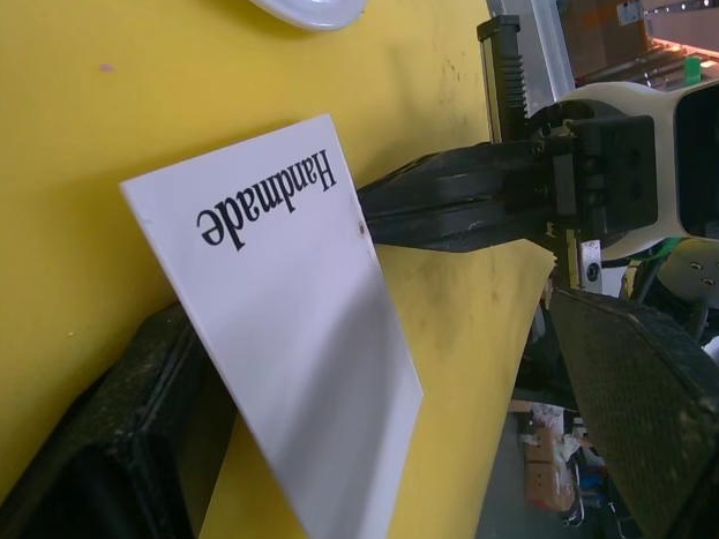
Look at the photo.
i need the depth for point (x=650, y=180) ~14.0 centimetres
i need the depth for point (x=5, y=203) ~6.4 centimetres
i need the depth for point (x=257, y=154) ~8.4 centimetres
